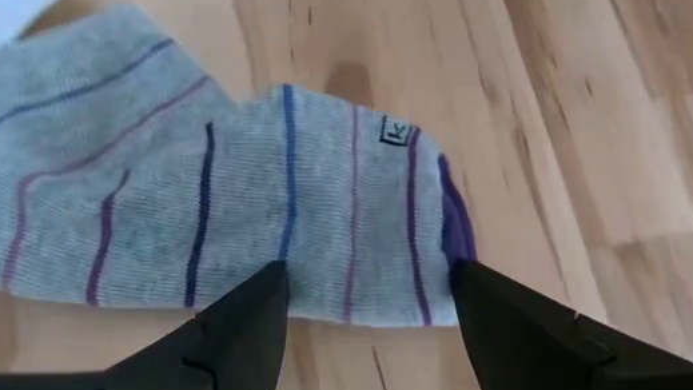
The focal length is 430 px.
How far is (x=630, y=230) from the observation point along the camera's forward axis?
135 millimetres

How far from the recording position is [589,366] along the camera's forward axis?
5.8 centimetres

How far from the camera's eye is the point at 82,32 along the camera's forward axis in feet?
0.40

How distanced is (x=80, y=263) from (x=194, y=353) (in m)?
0.06

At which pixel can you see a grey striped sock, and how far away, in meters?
(208, 222), 0.110 meters

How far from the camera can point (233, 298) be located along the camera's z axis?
8.0 centimetres

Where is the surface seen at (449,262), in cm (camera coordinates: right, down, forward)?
(2.7, 1.8, 11.3)

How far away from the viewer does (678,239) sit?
0.14 metres

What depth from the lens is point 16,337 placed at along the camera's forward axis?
10.2cm

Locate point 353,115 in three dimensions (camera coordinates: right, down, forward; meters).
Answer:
(0.002, -0.022, 0.120)

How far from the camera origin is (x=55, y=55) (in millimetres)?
118

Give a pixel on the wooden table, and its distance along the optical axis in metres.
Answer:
(596, 108), 0.148 metres

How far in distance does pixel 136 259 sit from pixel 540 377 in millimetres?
93

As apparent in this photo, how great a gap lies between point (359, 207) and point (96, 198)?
6.8cm

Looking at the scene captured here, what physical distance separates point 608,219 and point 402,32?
9.0 cm

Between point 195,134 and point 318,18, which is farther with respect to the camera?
point 318,18

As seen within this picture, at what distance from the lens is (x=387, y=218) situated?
0.377 feet

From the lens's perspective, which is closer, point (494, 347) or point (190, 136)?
point (494, 347)

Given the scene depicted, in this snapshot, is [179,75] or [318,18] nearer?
[179,75]
